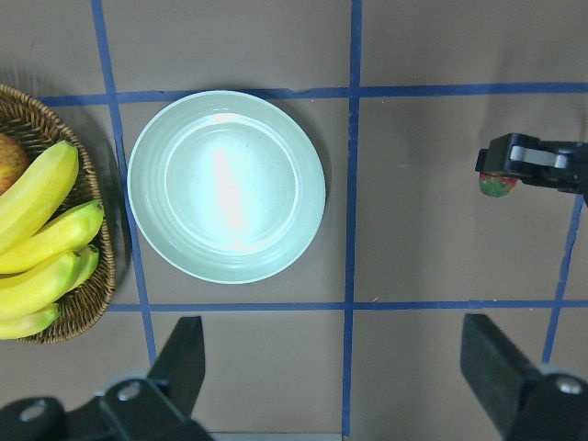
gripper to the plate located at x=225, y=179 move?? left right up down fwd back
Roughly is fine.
10 cm to the left / 2 cm up / 29 cm forward
